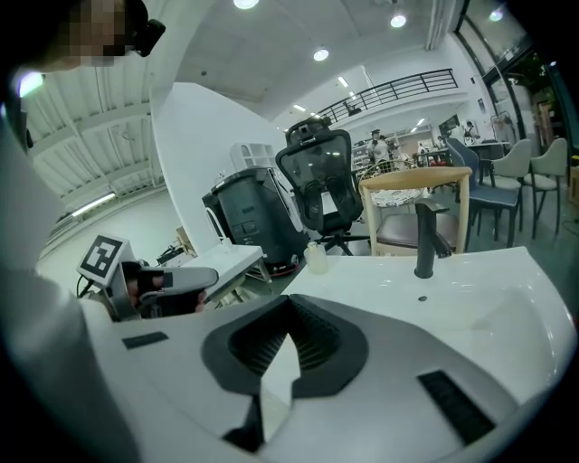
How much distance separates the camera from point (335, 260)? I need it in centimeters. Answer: It's 43.0 centimeters away.
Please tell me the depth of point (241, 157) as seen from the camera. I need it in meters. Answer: Depth: 2.221 meters.
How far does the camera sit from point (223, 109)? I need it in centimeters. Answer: Somewhere near 218.0 centimeters.
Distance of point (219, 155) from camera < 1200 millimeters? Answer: no
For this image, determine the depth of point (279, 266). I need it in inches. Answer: It's roughly 49.8 inches from the lens.
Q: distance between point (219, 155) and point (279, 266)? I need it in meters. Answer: 2.155 meters or so.
